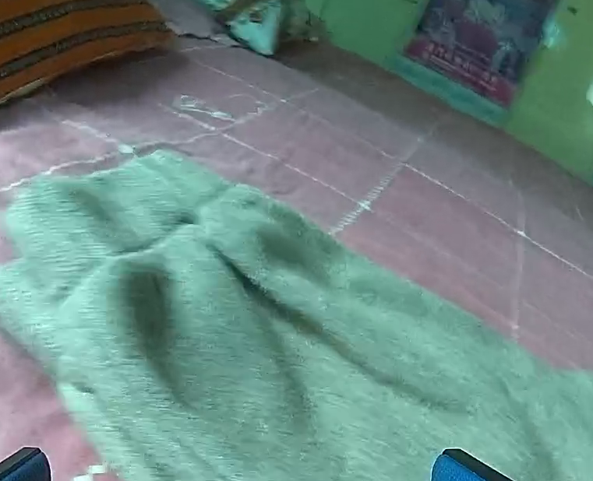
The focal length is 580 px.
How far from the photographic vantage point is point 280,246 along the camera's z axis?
0.918ft

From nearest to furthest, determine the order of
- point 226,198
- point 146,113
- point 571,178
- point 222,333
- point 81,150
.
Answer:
point 222,333
point 226,198
point 81,150
point 146,113
point 571,178

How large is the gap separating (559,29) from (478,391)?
1.796 metres

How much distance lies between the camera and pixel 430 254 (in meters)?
0.454

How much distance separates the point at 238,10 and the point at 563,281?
0.627 meters

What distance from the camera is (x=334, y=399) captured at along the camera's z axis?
22.7cm

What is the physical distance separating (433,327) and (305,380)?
109mm

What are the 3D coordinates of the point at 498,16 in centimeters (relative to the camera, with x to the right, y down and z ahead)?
(66.3, -74.3, 174.4)

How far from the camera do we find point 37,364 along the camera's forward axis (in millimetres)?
185

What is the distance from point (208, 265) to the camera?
23.3cm

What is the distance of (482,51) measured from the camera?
180.0cm

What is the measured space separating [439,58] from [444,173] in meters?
1.330

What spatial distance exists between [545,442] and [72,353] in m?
0.232

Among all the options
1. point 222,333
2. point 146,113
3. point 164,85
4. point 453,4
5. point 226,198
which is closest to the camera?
point 222,333

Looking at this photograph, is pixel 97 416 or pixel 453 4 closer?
pixel 97 416

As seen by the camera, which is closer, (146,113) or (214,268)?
(214,268)

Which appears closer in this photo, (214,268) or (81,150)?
(214,268)

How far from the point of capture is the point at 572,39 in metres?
1.692

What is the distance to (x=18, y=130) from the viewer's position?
1.178ft

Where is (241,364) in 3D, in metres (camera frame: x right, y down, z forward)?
(-0.020, 0.046, 0.214)

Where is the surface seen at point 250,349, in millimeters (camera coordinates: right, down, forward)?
(-17, 41, 221)

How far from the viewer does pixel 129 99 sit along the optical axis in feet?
1.630
